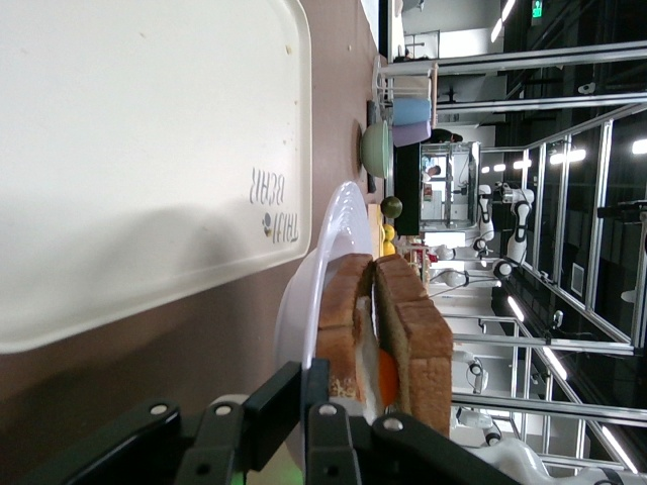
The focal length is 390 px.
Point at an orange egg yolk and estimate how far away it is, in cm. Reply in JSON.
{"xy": [389, 383], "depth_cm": 19.8}
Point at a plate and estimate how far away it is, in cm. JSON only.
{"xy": [156, 120], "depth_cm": 20.6}
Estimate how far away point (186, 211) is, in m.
0.234
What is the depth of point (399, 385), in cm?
19.0
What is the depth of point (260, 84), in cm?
33.7
